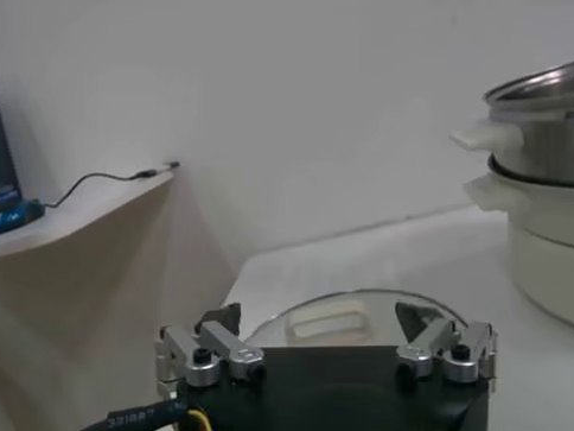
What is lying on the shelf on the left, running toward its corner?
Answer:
A thin black cable
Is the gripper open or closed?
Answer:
Open
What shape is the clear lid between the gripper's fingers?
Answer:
Round
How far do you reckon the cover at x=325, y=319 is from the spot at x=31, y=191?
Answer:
74.3 cm
